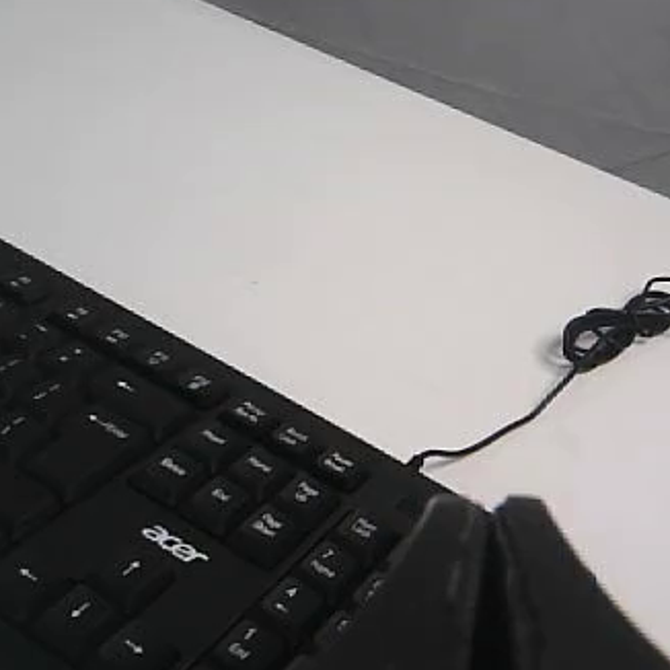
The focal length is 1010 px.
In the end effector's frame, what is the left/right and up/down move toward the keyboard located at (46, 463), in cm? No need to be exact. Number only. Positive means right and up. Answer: (-13, -7)
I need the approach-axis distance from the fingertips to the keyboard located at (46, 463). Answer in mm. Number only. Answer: 186
